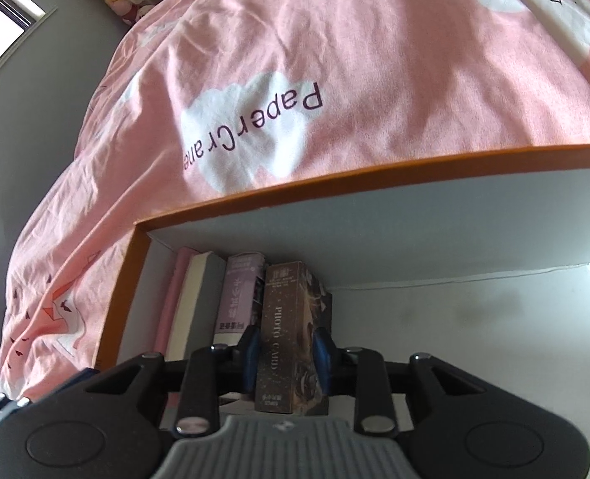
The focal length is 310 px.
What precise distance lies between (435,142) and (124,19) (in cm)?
192.7

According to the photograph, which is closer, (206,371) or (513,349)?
(206,371)

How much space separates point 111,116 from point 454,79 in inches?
15.50

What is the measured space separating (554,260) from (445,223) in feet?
0.324

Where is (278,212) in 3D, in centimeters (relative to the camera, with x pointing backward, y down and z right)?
(-15.2, -1.3, -0.8)

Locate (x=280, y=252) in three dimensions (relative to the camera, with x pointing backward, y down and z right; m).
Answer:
(-0.188, 0.008, -0.009)

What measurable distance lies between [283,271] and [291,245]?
0.017 metres

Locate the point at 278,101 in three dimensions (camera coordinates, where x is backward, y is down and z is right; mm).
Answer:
(-243, -115, -13)

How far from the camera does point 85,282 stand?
29.1 cm

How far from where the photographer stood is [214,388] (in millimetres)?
70

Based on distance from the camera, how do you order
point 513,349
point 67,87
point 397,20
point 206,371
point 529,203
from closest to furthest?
point 206,371
point 529,203
point 513,349
point 397,20
point 67,87

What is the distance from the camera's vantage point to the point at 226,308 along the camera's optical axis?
18.0 centimetres

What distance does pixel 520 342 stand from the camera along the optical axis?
6.05 inches

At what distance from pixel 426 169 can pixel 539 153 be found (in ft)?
0.162

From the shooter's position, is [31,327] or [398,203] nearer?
[398,203]

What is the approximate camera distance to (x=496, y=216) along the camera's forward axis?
0.420 ft

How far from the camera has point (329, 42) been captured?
228 millimetres

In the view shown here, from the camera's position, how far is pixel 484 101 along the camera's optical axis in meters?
0.187

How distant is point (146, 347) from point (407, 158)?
215 millimetres

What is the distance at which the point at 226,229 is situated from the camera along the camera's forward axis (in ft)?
0.566

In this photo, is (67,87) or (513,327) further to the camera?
(67,87)

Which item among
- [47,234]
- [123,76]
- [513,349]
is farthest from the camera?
[123,76]

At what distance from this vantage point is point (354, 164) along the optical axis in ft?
0.728
